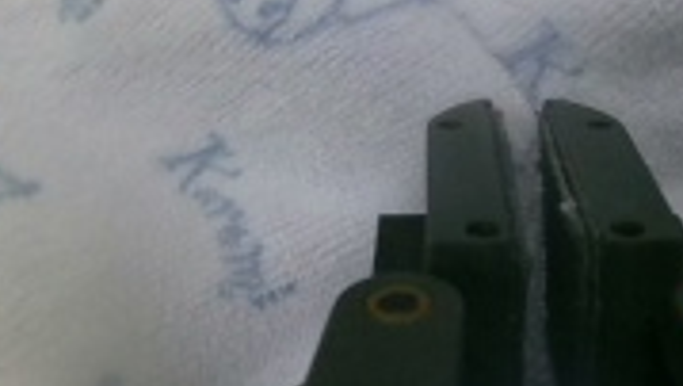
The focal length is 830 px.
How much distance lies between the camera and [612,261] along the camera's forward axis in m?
0.071

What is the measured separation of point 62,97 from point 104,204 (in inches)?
0.84

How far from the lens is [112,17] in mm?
126

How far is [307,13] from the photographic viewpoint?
115mm

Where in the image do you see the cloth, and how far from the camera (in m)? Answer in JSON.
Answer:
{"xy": [215, 47], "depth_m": 0.117}

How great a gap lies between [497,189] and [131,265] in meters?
0.047

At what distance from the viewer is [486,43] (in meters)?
0.108

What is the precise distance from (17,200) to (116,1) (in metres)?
0.034

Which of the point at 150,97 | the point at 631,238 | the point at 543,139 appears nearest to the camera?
the point at 631,238

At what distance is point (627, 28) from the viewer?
0.329 feet

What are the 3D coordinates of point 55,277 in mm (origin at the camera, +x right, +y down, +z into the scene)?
(-34, 10, 106)

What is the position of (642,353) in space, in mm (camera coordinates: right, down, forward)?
(27, 14, 73)

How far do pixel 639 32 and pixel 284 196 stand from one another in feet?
0.161

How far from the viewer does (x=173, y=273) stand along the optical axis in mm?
103

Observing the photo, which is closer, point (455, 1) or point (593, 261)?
point (593, 261)

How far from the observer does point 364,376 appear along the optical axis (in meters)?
0.062

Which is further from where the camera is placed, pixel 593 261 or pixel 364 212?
pixel 364 212

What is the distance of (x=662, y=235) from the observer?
71 millimetres
